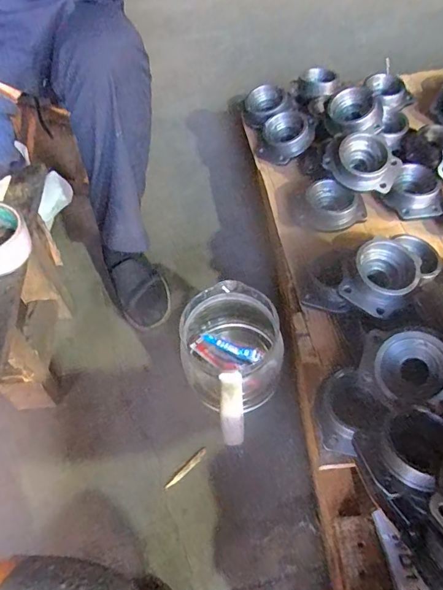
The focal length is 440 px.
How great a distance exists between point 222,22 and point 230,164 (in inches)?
30.13

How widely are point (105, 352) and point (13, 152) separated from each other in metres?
0.377

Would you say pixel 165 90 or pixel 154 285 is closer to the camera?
pixel 154 285

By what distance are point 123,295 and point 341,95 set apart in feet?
1.826

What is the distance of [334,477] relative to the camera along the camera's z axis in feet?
1.948

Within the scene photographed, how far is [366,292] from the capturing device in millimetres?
593

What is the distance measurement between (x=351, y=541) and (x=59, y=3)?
2.543 feet

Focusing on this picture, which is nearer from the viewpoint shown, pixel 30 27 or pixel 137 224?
pixel 30 27

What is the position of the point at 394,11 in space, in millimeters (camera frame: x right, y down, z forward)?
(554, -908, 1416)

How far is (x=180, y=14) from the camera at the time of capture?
1.606 m

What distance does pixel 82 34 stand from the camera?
0.568 metres

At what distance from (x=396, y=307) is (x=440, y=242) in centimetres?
24.0

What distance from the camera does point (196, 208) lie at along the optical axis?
3.463ft

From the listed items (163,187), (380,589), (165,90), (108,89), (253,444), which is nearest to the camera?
(380,589)

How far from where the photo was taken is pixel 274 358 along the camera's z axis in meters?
0.650

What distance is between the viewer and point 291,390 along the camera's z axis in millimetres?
723

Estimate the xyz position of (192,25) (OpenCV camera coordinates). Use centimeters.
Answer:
(-10.5, -97.0, 159.2)

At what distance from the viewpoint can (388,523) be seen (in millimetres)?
510

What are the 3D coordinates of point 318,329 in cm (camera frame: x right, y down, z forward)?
(14.7, 5.3, 67.1)

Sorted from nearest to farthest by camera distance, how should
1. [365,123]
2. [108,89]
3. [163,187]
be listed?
1. [108,89]
2. [365,123]
3. [163,187]

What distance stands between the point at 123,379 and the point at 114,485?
179mm

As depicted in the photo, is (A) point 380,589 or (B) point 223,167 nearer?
(A) point 380,589

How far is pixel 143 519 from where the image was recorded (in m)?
0.657
